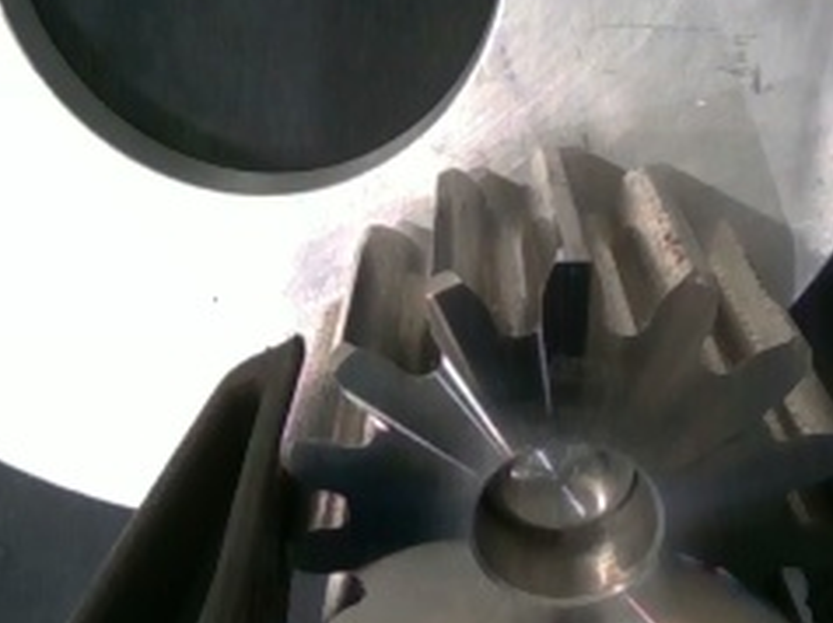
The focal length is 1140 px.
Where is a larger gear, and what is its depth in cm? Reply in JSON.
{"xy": [568, 407], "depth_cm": 9.5}
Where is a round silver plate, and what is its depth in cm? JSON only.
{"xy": [40, 281], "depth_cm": 12.3}
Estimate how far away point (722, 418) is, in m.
0.094
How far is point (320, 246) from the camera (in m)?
0.120
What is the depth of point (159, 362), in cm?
12.7
